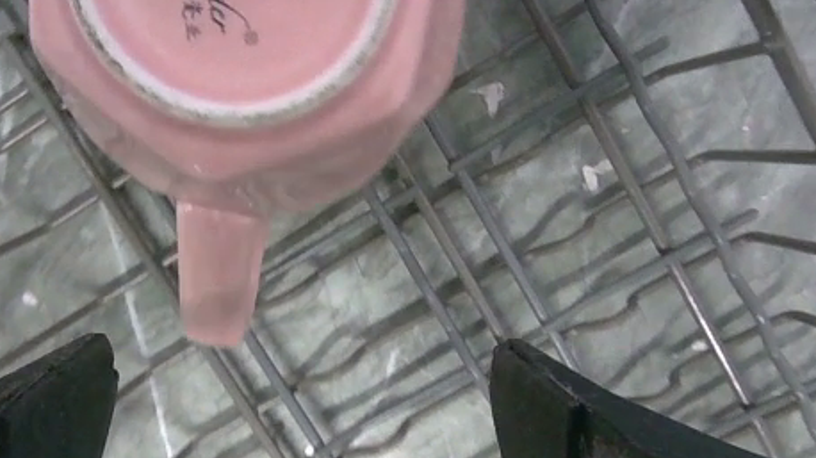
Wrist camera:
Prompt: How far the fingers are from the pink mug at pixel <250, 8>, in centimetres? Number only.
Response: 7.4

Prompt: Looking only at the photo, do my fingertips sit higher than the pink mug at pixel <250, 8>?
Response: no

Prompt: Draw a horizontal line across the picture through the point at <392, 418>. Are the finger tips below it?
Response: no

